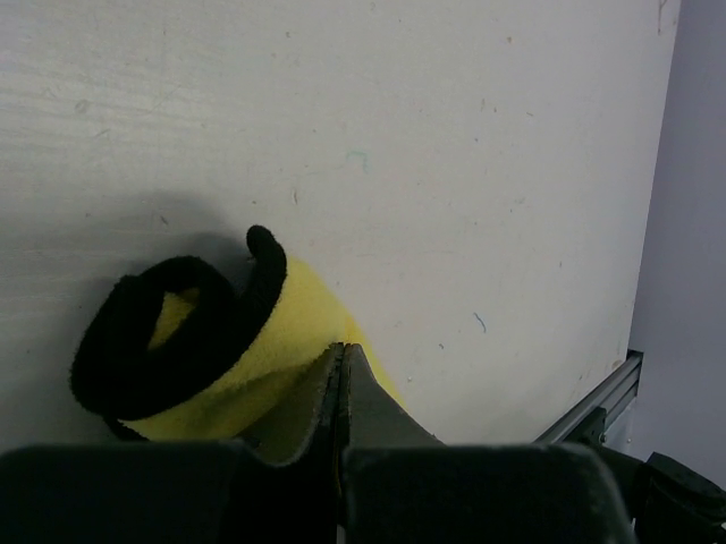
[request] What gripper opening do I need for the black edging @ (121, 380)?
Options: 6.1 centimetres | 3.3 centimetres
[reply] 6.1 centimetres
